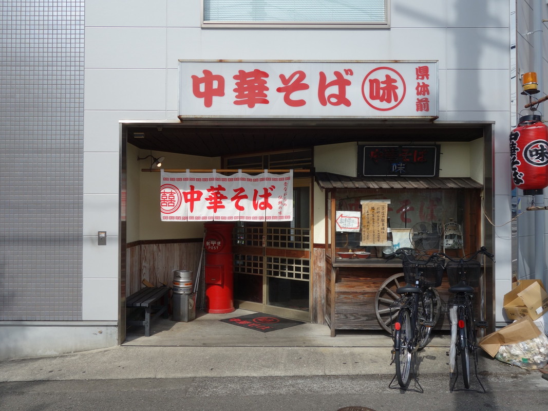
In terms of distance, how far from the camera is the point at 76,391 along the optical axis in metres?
5.19

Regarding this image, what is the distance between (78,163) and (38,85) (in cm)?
133

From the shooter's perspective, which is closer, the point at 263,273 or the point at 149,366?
the point at 149,366

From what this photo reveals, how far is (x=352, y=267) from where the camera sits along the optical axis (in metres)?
7.21

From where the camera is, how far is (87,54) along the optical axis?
656 cm

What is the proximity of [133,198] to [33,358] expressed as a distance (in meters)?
3.33

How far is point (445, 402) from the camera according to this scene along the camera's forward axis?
16.1ft

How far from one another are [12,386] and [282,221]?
5.02 metres

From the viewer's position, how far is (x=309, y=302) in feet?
27.0

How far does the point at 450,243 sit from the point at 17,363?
23.3 feet

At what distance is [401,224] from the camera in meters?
7.53

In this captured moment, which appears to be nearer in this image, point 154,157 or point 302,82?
point 302,82

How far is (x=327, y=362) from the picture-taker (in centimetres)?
610

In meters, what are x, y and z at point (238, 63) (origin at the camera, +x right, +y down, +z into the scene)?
(-0.53, -2.11, 6.41)

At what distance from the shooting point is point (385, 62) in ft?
21.1

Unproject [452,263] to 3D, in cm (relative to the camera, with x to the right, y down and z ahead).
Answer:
(244, 80, 599)

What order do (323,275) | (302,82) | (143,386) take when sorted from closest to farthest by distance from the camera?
(143,386), (302,82), (323,275)

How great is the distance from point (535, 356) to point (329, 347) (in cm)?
276

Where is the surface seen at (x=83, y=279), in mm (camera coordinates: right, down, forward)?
(-2903, 1122, 6517)

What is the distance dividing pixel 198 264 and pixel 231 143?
3.06m

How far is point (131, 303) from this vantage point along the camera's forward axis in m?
7.20

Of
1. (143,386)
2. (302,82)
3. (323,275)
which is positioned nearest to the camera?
(143,386)

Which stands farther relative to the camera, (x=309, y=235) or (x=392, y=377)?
(x=309, y=235)
